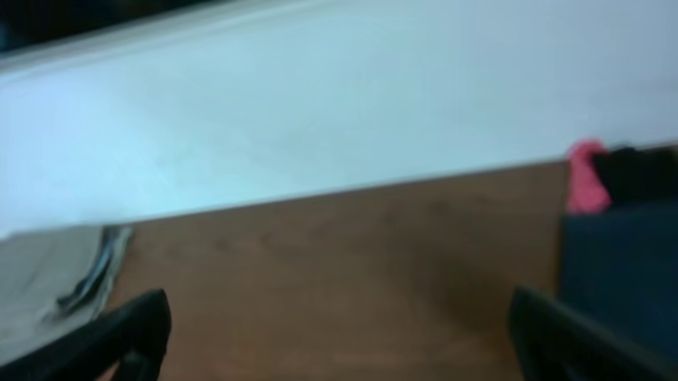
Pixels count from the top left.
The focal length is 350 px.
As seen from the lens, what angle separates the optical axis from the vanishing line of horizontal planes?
42 deg.

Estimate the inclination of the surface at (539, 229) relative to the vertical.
90 deg.

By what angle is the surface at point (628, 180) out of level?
9 deg.

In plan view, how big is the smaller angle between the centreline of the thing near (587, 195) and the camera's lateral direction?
65 deg.

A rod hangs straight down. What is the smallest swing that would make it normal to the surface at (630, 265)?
8 deg.

